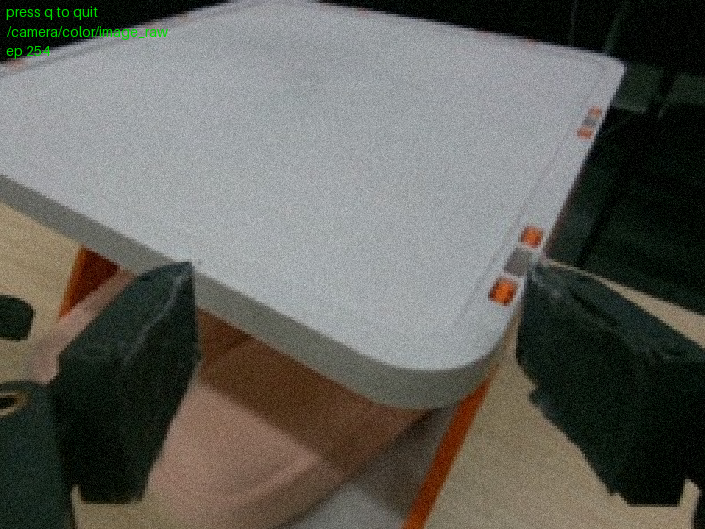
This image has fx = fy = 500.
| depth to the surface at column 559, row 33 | 184.3 centimetres |
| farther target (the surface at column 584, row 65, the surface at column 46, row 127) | the surface at column 584, row 65 |
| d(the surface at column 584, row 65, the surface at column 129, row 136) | 22.4 centimetres |
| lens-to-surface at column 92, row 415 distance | 6.3 centimetres |
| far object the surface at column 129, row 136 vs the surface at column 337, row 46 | the surface at column 337, row 46 |
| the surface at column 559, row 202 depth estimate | 15.7 centimetres |
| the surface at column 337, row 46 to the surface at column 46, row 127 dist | 15.1 centimetres |
